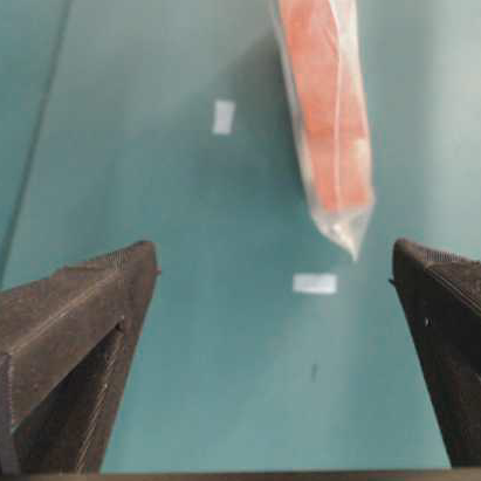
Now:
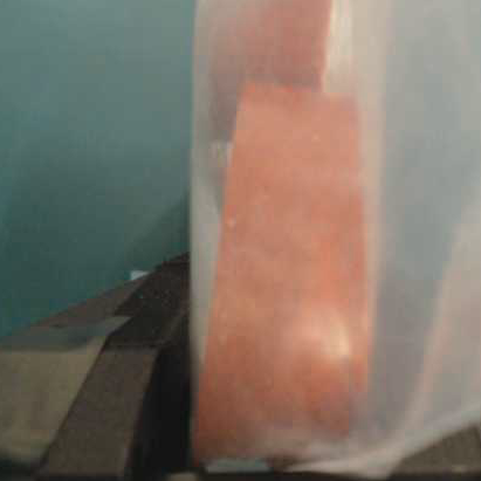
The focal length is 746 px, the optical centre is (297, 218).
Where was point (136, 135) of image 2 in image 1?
[225, 36]
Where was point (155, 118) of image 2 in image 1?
[235, 27]
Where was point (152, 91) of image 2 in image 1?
[233, 12]
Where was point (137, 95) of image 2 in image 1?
[224, 14]
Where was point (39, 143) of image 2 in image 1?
[172, 41]
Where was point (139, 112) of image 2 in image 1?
[226, 24]
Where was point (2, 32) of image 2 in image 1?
out of view
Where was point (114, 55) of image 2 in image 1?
out of view
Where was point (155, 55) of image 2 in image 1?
out of view
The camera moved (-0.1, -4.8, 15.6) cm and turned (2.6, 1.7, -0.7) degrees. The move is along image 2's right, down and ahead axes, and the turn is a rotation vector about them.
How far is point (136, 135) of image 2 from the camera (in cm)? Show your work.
Match in image 1: (225, 36)
Lens distortion: small
With the camera's turn undone = (225, 36) rotated by (-2.6, -1.7, 0.7) degrees = (205, 70)
Shift in x = 205 - 136 = 69 px
Pixels from centre = 205 - 297 = -92 px
Depth = (focal length * move right - pixels from centre * move ahead) / shift = (746 * (-0.1) - (-92) * 15.6) / 69 = (-74.6 - (-1435.2)) / 69 = 1360.6 / 69 = 19.7 cm
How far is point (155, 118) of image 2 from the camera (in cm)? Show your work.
Match in image 1: (235, 27)
Lens distortion: small
With the camera's turn undone = (235, 27) rotated by (-2.6, -1.7, 0.7) degrees = (216, 61)
Shift in x = 216 - 155 = 61 px
Pixels from centre = 216 - 297 = -81 px
Depth = (focal length * move right - pixels from centre * move ahead) / shift = (746 * (-0.1) - (-81) * 15.6) / 61 = (-74.6 - (-1263.6)) / 61 = 1189 / 61 = 19.5 cm
